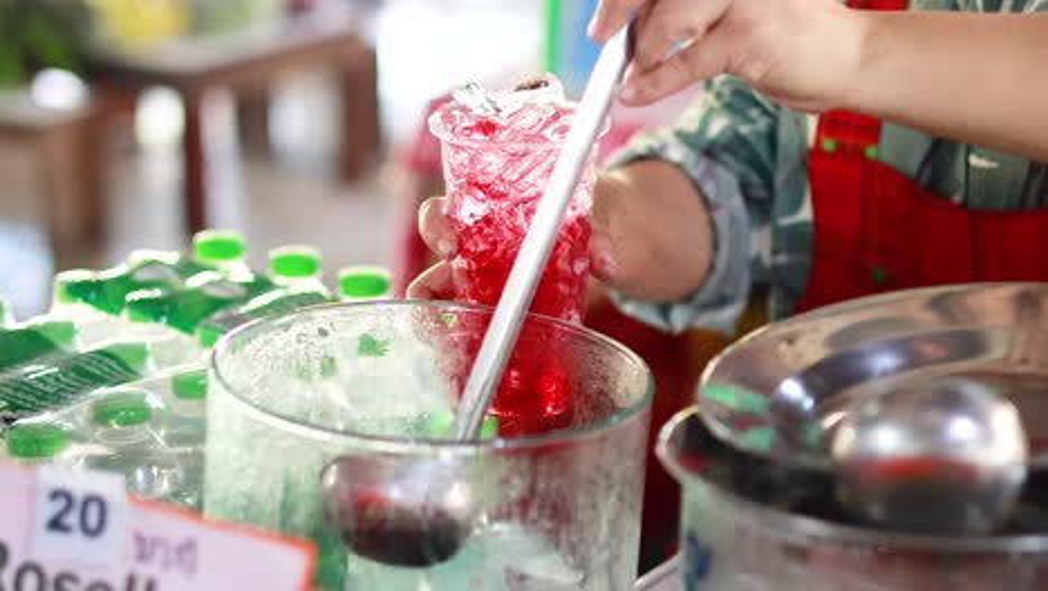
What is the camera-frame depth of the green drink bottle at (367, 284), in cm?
165.7
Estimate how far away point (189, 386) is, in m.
1.40
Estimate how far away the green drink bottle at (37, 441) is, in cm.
129.7
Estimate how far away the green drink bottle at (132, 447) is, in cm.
136.4
